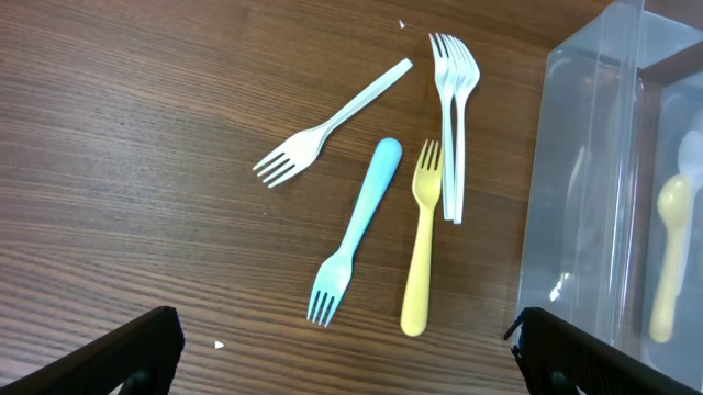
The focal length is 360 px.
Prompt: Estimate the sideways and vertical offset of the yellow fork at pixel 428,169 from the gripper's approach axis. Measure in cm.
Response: Right 6.6 centimeters, then down 4.0 centimeters

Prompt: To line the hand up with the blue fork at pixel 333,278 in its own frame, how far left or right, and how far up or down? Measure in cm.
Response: Left 1.4 centimeters, then down 10.6 centimeters

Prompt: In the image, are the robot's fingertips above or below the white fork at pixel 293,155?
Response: Below

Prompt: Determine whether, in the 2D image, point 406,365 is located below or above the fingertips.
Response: Below

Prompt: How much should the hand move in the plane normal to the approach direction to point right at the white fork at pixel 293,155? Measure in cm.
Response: Left 4.6 centimeters, then down 2.1 centimeters

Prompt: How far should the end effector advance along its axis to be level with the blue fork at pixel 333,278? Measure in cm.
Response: 15.1 centimeters

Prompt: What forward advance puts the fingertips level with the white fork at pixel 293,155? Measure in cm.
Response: 19.7 centimeters

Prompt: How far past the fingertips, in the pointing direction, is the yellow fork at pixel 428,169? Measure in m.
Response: 0.213 meters

